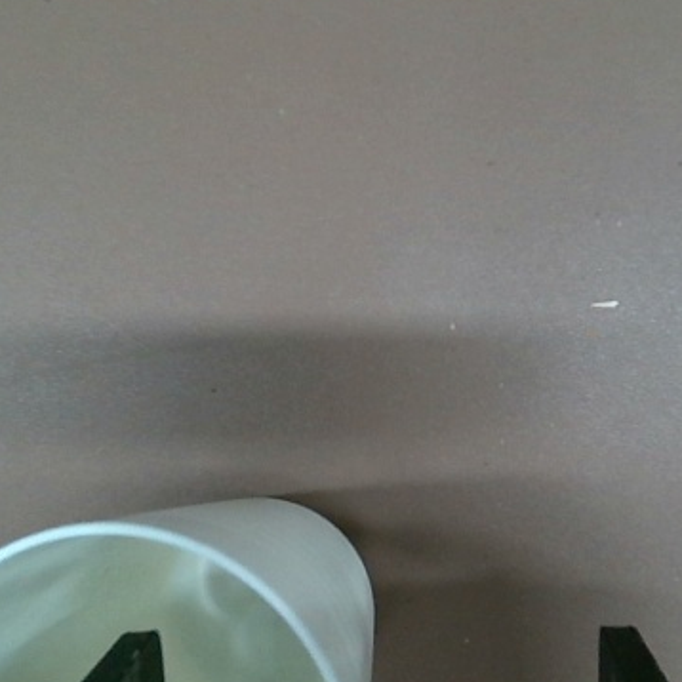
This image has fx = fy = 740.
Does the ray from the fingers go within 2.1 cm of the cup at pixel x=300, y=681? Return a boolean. false
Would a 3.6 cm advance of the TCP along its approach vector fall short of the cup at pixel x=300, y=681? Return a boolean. false
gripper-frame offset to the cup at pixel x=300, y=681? left 2.3 cm; down 2.5 cm; forward 2.6 cm
